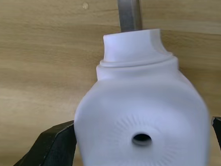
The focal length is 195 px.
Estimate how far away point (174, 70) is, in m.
0.083
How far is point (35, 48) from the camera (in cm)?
10.9
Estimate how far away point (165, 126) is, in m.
0.080
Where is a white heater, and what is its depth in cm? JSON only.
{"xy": [143, 140], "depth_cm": 8.6}
